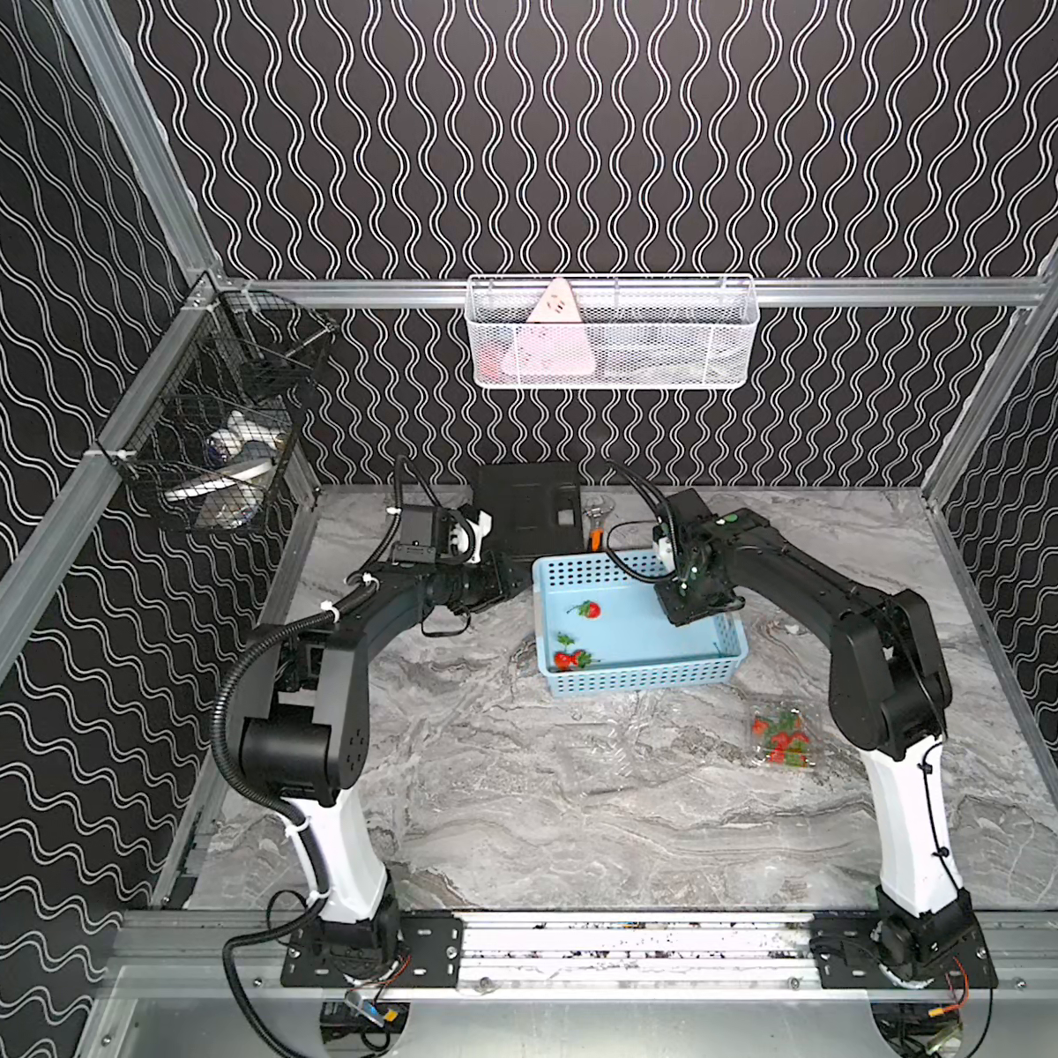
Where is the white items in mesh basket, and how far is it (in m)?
(239, 457), 0.873 m
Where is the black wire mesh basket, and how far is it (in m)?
(210, 447), 0.849 m
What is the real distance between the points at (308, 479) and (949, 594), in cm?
114.2
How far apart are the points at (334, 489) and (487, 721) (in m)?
0.595
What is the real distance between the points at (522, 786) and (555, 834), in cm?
7.8
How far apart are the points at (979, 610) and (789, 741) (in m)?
0.476
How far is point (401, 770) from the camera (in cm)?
89.6
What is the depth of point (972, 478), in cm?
117.1
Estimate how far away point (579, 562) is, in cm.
102.9
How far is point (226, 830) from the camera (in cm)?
84.7
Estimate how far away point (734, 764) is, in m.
0.900
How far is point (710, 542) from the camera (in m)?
0.739
